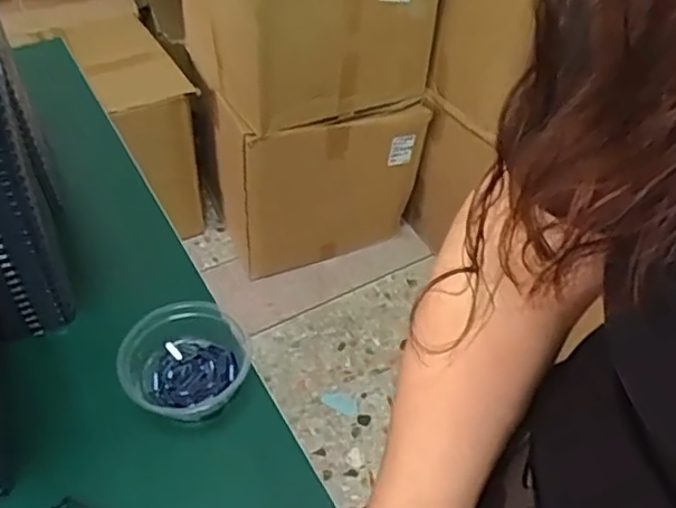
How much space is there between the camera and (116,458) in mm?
657

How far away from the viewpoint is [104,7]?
5.828ft

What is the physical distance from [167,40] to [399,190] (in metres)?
0.707

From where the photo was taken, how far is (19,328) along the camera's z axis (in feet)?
2.060

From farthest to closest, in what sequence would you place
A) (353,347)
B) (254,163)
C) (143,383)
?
(353,347), (254,163), (143,383)

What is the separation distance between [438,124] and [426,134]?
0.134 feet

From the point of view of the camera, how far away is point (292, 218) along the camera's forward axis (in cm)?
158.3

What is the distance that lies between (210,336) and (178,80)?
4.132 feet

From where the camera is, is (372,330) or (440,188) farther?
(440,188)

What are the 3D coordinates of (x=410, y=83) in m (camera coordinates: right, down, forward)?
(0.169, -0.396, 1.524)

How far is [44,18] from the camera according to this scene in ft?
5.707

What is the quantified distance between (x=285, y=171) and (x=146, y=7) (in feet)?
2.163

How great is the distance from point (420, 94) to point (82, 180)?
2.652 ft

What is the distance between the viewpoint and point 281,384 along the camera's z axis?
149.0 cm

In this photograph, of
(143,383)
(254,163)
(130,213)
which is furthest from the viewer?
(254,163)

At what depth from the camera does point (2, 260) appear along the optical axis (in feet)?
1.874

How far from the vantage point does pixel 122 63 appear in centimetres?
163.2

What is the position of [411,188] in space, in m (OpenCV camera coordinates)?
(0.192, -0.170, 1.705)

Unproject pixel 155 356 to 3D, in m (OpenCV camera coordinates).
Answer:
(-0.167, 0.094, 0.607)

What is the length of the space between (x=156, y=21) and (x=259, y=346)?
88.8 centimetres

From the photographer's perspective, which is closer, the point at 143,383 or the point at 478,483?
the point at 478,483

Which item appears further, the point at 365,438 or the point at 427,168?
the point at 427,168

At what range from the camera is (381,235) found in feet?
5.924
